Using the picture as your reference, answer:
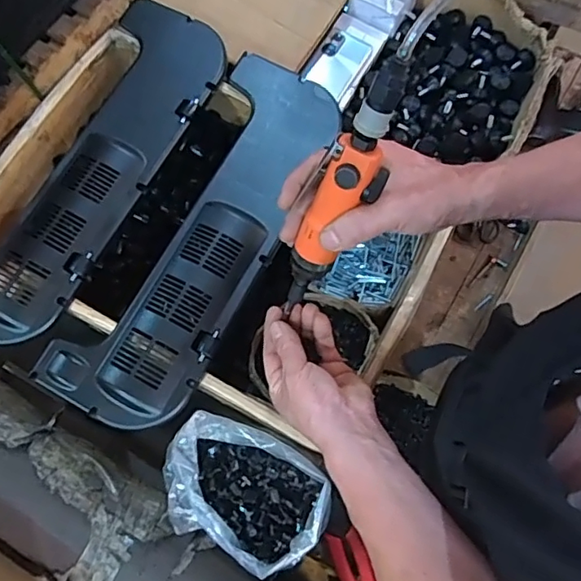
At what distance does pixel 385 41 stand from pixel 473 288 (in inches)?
16.10

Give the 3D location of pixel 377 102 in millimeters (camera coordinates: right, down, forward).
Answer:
(63, -135, 396)

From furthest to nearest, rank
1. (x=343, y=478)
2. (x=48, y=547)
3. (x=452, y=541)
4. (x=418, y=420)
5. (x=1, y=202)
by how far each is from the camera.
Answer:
(x=418, y=420) > (x=1, y=202) > (x=48, y=547) > (x=343, y=478) > (x=452, y=541)

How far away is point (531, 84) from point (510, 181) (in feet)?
1.54

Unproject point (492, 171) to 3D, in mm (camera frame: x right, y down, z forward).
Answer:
(165, -97, 453)

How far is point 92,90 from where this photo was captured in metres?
0.75

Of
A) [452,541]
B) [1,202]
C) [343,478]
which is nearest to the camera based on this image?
[452,541]

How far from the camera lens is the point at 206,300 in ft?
2.01

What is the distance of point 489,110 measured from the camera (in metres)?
0.81

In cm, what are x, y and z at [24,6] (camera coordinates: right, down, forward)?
(-85.4, -91.5, 174.5)

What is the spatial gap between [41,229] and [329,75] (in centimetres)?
48.3

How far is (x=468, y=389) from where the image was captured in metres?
0.50

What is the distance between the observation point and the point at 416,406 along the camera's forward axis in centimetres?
77.1

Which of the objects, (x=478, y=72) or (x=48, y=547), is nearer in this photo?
(x=48, y=547)

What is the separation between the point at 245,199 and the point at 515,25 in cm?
50.0

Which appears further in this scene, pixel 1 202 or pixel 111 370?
pixel 1 202

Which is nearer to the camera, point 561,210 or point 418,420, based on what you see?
point 561,210

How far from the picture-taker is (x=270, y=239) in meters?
0.64

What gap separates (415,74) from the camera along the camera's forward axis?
33.16 inches

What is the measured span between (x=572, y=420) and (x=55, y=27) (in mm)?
1814

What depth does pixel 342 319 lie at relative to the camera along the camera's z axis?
0.74 metres

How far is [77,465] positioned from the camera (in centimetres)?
58.3

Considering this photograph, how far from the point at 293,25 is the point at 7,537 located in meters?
0.75
